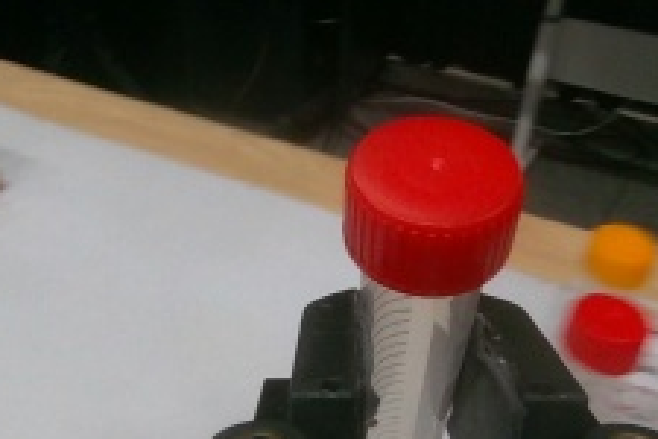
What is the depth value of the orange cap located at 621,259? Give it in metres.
Around 0.190 m.
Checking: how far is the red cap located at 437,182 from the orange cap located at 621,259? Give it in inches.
Around 5.9 in.
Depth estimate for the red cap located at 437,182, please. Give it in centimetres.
Around 6.0 cm.
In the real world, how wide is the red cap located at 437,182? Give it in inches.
Just about 0.6 in.
